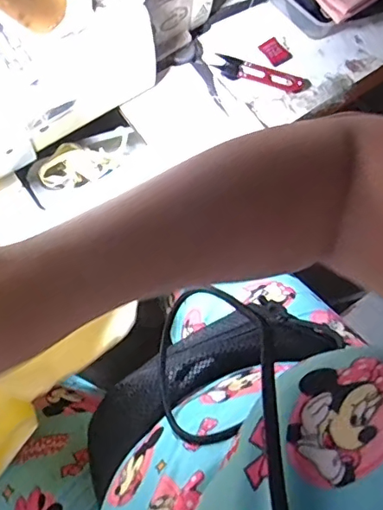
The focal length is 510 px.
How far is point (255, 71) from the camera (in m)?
0.548
